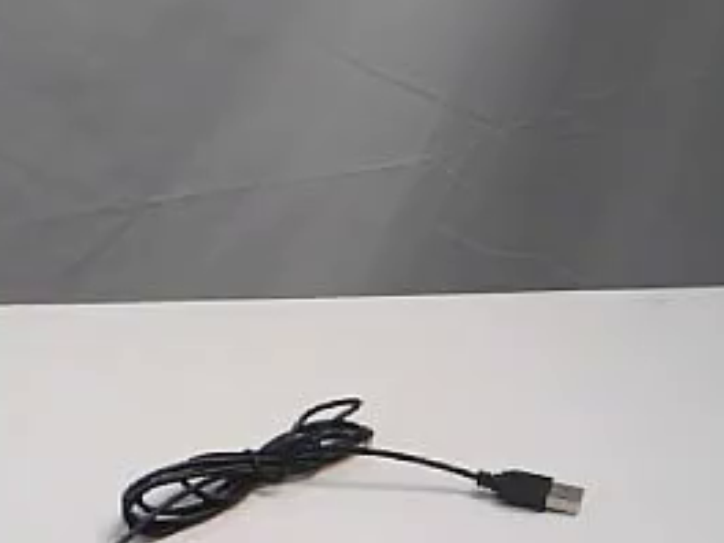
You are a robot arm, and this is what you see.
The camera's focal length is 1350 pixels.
**Question:** What distance is pixel (x=75, y=80) from the camera at, in inches? Answer in a sentence.
**Answer:** Pixel (x=75, y=80) sits about 43.2 in away.

**Question:** For my depth test, please say which of pixel (x=171, y=56) and pixel (x=61, y=338) is the farther object. Tell me briefly.
**Answer:** Pixel (x=171, y=56), by depth.

**Question:** Please report the distance between the lens and pixel (x=615, y=281). Measure in inches. Answer in a sentence.
**Answer:** That's 46.1 in.

**Question:** Is distance camera to pixel (x=555, y=442) smaller than 14 in? True or false?
**Answer:** False

**Question:** What's the depth to pixel (x=601, y=346), in inches? Answer in a sentence.
**Answer:** It's about 25.0 in away.

**Question:** For this image, determine the depth of pixel (x=585, y=215). Measure in inches. Answer in a sentence.
**Answer:** It's about 45.1 in away.

